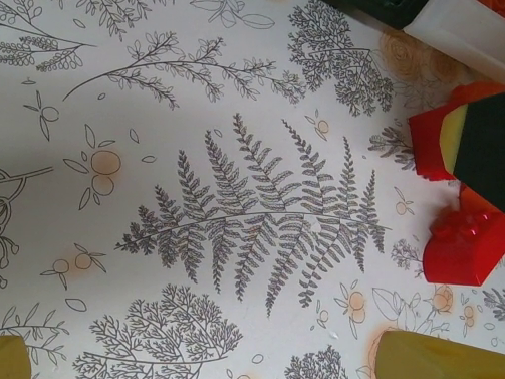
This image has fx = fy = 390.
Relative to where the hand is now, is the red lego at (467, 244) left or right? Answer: right
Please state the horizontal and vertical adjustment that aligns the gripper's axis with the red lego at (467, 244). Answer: 15.4 cm to the right and 4.5 cm down
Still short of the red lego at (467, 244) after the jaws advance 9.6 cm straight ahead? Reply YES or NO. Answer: YES
